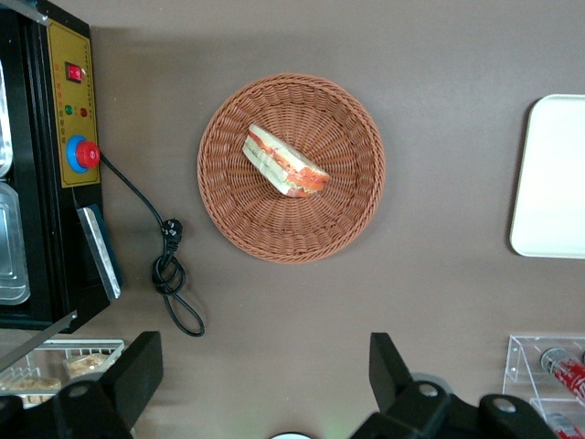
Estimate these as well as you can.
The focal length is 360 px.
the basket at <337, 120> z distance from camera = 570 mm
depth reading for the sandwich at <282, 163> = 493 mm
closer to viewer the surface at <386, 83> vs the surface at <186, 343> = the surface at <386, 83>
camera depth of the surface at <416, 282> = 638 mm
farthest of the surface at <490, 38> and the surface at <91, 392> = the surface at <490, 38>
depth order the surface at <370, 88> vs the surface at <203, 400> - farther = the surface at <203, 400>
